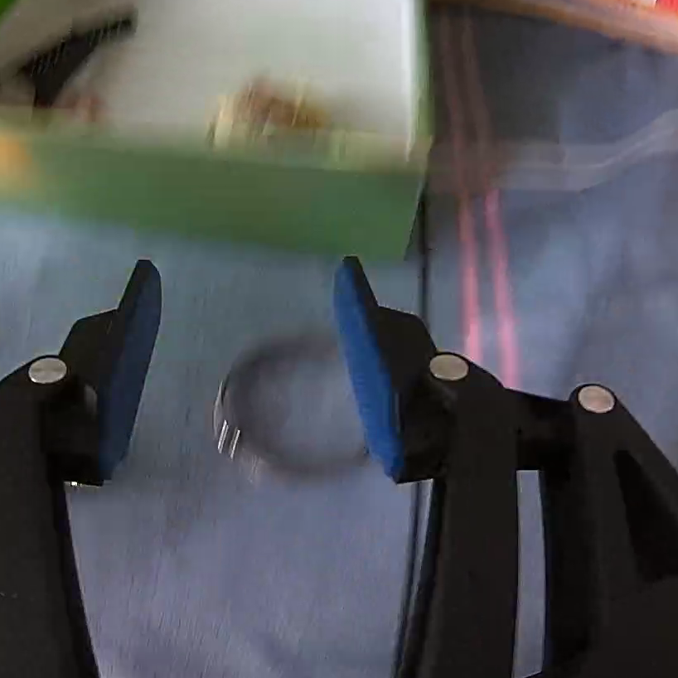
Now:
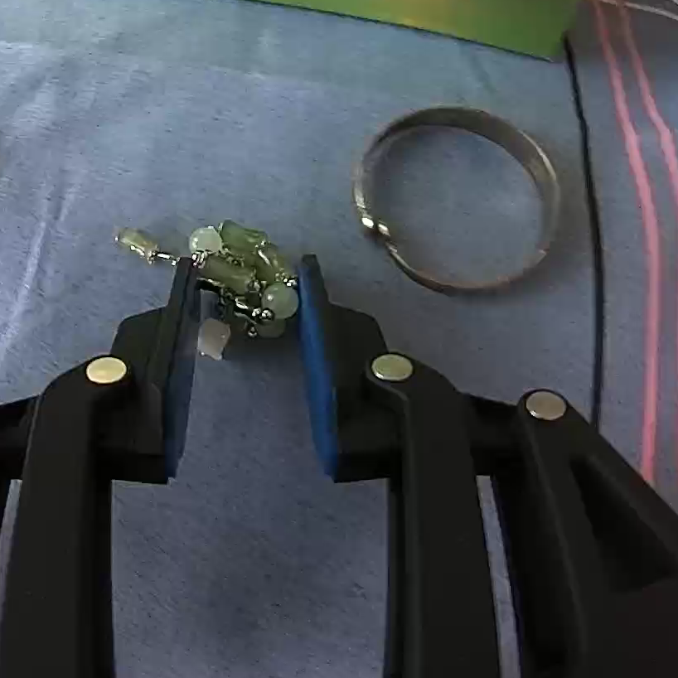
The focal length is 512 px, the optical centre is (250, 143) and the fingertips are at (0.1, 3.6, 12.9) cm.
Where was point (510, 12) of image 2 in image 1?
[354, 239]
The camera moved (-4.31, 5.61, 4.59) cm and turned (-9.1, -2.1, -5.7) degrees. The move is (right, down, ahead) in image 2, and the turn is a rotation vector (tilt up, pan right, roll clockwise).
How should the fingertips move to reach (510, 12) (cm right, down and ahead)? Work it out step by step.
Same point in image 1: (354, 239)
Lens distortion: too large to triangulate
Estimated depth ≈ 15.6 cm
Right of the camera ≈ 8.9 cm
Down from the camera ≈ -4.5 cm
From the fingertips = (right, down, depth) - fingertips = (8.9, -4.5, 15.6) - (0.1, 3.6, 12.9) = (8.8, -8.1, 2.7) cm
Between the fingers? no
